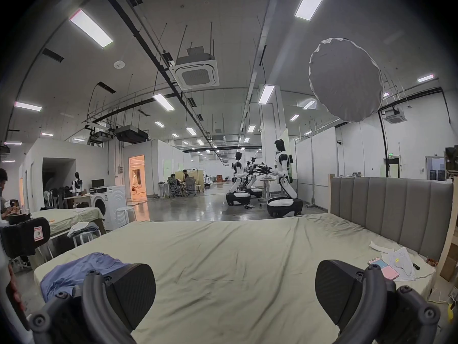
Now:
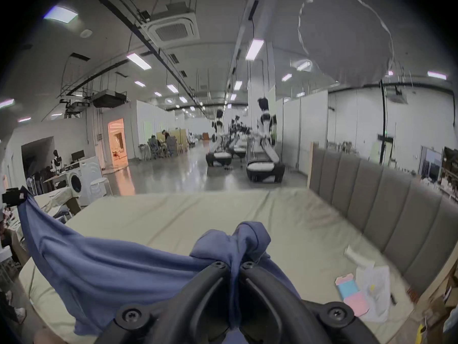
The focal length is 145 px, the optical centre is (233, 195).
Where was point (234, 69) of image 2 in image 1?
[247, 113]
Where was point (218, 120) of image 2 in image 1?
[237, 162]
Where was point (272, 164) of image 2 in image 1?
[291, 200]
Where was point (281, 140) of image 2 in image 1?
[296, 178]
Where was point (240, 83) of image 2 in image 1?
[253, 126]
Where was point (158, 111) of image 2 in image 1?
[176, 151]
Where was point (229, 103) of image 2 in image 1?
[242, 146]
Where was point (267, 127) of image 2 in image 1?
[285, 166]
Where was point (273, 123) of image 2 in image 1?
[290, 162]
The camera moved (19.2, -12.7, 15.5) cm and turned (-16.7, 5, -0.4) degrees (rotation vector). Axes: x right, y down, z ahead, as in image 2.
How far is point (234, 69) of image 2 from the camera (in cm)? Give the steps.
In image 1: (247, 113)
Lens distortion: too large to triangulate
Estimated depth: about 545.0 cm
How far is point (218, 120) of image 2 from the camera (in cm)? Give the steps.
In image 1: (237, 162)
Lens distortion: too large to triangulate
Estimated depth: about 354.0 cm
